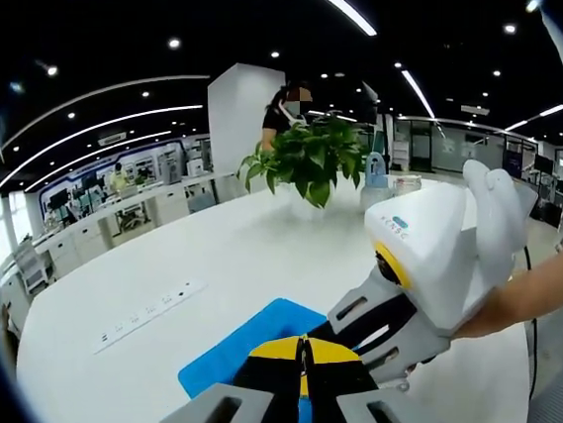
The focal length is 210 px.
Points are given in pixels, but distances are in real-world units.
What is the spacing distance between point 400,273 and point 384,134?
205.4 centimetres

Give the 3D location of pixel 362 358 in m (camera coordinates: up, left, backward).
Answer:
(-0.097, -0.052, -0.106)

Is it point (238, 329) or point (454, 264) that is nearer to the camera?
point (454, 264)

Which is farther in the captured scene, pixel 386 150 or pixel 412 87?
pixel 412 87

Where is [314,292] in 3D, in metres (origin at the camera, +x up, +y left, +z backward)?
(-0.138, -0.054, -0.335)

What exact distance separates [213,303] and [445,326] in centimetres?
35.2

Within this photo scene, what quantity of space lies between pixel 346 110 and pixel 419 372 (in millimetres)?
5256

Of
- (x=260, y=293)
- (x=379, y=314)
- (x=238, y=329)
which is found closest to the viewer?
(x=379, y=314)

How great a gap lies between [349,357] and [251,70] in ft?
11.509

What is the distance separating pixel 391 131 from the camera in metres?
5.008

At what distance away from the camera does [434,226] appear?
0.233 feet

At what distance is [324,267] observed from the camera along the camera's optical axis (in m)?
0.403

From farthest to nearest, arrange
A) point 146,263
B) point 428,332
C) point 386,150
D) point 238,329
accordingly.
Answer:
1. point 386,150
2. point 146,263
3. point 238,329
4. point 428,332

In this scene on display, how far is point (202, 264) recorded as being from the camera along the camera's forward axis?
0.473 metres

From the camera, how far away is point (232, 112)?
2.891 m

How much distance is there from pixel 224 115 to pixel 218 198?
152.2 centimetres

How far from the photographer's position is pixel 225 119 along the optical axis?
3058mm

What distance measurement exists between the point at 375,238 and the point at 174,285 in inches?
17.10

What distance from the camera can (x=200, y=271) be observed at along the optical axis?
44.0 centimetres

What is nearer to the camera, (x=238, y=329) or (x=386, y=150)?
(x=238, y=329)

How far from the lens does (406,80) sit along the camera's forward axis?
130.20 inches

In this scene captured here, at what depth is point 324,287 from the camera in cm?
34.2

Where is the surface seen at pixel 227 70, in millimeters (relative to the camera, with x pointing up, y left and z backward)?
(2240, 916, -2697)
